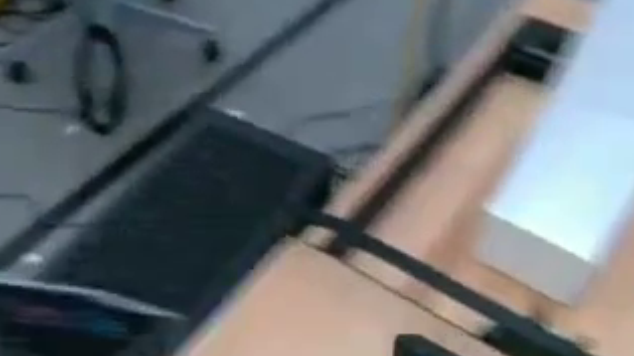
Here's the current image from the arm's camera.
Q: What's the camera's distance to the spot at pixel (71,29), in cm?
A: 220.6 cm.
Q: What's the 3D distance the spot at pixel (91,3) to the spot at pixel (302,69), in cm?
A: 66.0 cm.
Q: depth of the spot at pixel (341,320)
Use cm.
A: 36.7 cm.
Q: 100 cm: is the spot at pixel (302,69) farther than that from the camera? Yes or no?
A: Yes.
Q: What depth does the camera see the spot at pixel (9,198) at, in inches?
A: 66.2 in.
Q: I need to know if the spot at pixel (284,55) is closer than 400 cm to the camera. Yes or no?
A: Yes.
